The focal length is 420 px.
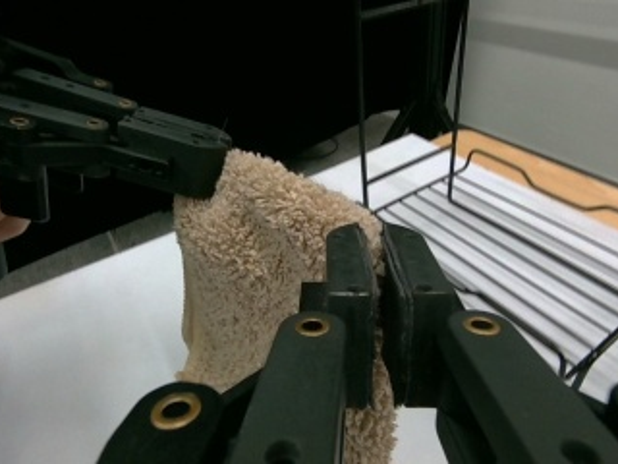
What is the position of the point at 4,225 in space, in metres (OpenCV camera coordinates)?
(-0.134, -0.003, 0.192)

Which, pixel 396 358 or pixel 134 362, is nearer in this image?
pixel 396 358

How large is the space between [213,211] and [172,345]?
19.0cm

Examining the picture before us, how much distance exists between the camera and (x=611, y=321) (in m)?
0.283

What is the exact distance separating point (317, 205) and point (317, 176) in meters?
0.373

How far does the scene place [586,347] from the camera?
0.271 meters

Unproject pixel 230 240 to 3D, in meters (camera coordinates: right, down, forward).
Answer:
(-0.029, 0.003, 0.160)

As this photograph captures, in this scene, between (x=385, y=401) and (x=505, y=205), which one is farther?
(x=505, y=205)

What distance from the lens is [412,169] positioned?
47.9cm

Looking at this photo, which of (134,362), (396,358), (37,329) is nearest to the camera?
(396,358)

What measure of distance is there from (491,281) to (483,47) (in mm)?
1434

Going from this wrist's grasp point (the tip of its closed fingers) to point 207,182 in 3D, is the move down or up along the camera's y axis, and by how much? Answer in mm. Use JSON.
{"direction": "up", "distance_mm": 26}

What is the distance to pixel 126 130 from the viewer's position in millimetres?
160

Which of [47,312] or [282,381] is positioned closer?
[282,381]

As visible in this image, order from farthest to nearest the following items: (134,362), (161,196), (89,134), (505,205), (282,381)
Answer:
(161,196), (505,205), (134,362), (89,134), (282,381)

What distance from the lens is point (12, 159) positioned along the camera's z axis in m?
0.148

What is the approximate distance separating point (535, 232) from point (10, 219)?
0.379 m

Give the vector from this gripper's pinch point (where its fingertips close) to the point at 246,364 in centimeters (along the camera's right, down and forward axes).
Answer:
(-4.0, 4.6, 5.6)

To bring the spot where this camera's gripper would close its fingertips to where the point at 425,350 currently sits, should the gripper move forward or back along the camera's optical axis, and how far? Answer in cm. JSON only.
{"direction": "back", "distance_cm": 3.6}

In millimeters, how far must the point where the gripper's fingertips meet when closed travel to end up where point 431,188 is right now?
354

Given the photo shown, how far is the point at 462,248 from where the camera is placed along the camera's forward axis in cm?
36.2

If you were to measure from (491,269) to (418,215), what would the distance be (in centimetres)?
9.4

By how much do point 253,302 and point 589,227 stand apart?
347 millimetres

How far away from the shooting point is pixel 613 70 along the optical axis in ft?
3.775

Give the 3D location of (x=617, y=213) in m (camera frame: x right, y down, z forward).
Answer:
(0.305, -0.018, 0.396)

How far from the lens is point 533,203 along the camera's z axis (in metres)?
0.399

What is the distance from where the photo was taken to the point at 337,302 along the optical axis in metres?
0.075
